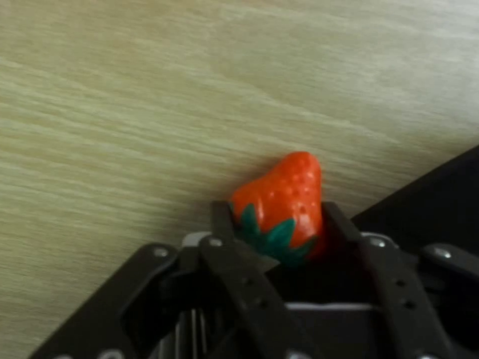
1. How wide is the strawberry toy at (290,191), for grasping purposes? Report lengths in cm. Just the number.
3.5
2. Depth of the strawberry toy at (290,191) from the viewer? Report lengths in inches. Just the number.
5.8
